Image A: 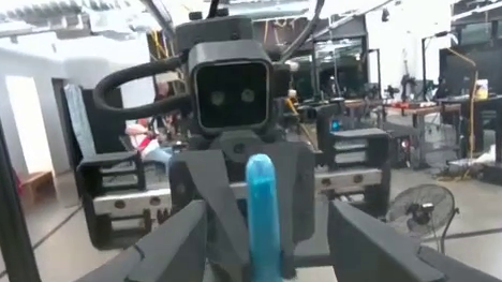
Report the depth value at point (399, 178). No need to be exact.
About 4.8 meters.
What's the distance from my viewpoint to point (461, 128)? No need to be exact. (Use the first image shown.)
It's about 4.5 meters away.
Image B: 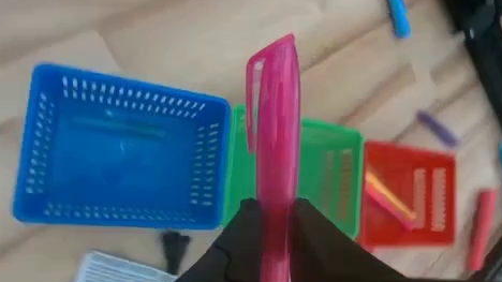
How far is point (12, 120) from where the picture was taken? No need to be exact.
0.3 meters, roughly.
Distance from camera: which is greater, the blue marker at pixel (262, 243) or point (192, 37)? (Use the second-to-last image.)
I think point (192, 37).
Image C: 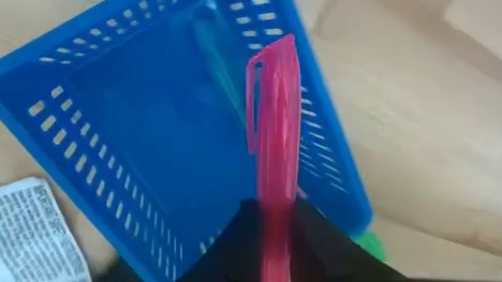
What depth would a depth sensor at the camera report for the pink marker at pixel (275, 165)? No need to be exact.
Around 0.1 meters.
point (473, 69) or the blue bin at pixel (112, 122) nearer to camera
The blue bin at pixel (112, 122) is in front.
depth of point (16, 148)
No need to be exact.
0.2 meters from the camera.
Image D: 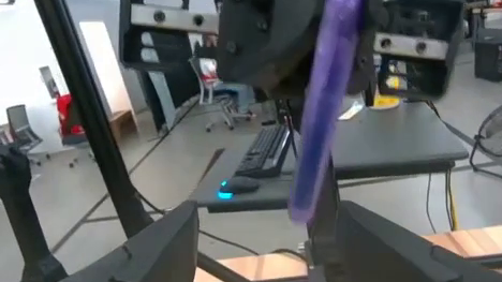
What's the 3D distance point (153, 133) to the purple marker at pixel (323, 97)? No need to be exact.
It comes to 5.9 meters.
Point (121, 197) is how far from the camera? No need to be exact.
Roughly 0.6 meters.
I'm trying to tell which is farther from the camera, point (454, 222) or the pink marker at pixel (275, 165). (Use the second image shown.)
Looks like point (454, 222).
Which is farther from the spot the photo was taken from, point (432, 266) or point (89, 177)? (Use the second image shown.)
Point (432, 266) is further.
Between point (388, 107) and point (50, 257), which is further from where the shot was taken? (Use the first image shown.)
I'd go with point (388, 107).
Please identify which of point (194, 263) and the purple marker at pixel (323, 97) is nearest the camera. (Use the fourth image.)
It's point (194, 263).
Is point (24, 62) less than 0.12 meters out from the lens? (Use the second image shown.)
No.
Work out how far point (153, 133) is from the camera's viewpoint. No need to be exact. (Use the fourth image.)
5.8 meters or so.
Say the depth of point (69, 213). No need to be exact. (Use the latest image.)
3.4 meters.
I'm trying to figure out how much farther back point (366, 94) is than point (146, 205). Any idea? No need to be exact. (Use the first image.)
Point (366, 94) is farther by 5.7 meters.
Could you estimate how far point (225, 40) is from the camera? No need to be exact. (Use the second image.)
I'd say 0.4 meters.
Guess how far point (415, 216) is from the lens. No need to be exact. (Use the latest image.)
About 2.3 meters from the camera.
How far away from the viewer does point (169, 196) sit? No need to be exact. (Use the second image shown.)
Maybe 0.3 meters.
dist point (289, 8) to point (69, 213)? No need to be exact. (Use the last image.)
Looks like 3.9 meters.
